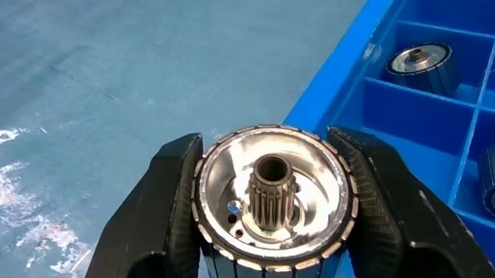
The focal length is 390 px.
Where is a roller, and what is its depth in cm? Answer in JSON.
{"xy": [274, 214], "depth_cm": 7.6}
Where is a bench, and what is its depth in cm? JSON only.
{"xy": [112, 69], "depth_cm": 34.6}
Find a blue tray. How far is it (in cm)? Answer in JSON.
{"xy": [423, 107], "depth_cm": 19.2}
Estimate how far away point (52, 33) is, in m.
0.412
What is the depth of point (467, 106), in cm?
17.7
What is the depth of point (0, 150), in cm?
29.1
